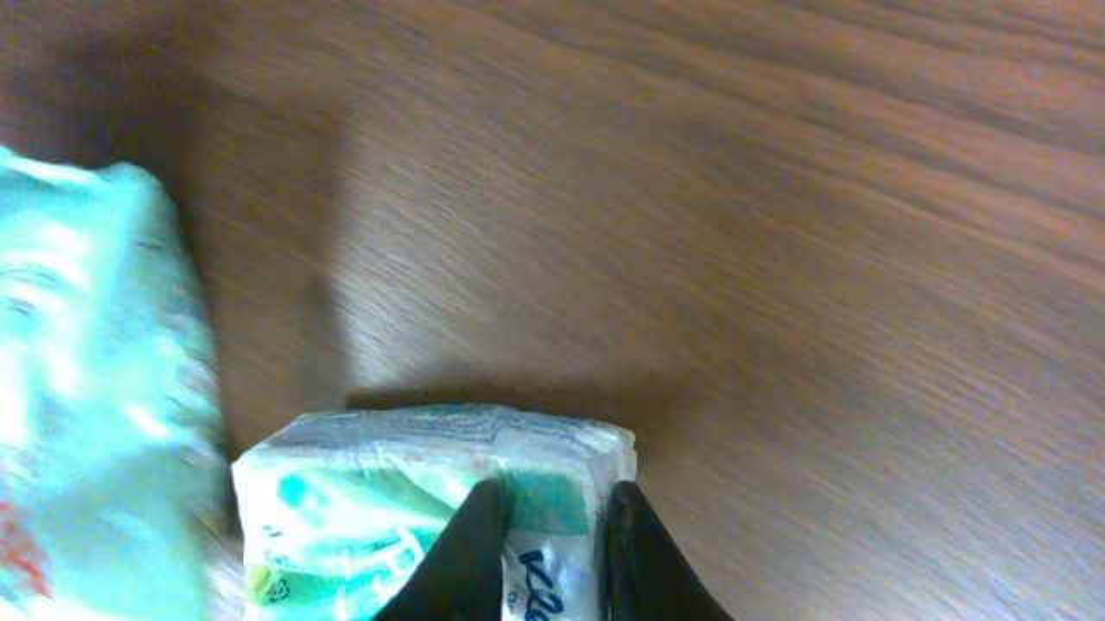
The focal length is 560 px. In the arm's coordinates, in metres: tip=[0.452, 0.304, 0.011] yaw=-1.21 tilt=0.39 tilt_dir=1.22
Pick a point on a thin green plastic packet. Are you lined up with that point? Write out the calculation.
Thin green plastic packet: at (113, 466)
Where the gripper would land: (546, 513)
Gap right in the image: about -0.096 m
Gap up in the image: about -0.003 m
Image right, in the arm's axes = (cos(yaw), sin(yaw)) = (cos(-1.21), sin(-1.21)) = (0.353, -0.936)
Image up, in the arm's axes = (-sin(yaw), cos(yaw)) = (0.936, 0.353)
Move = gap right * image right + gap up * image up = -0.096 * (0.353, -0.936) + (-0.003) * (0.936, 0.353) = (-0.037, 0.089) m
Goal = tip + move = (0.452, 0.304) + (-0.037, 0.089) = (0.415, 0.393) m
Length of the move = sqrt((-0.037)^2 + 0.089^2) = 0.096 m
Lined up (within 0.02 m)? 0.096 >= 0.02, so no
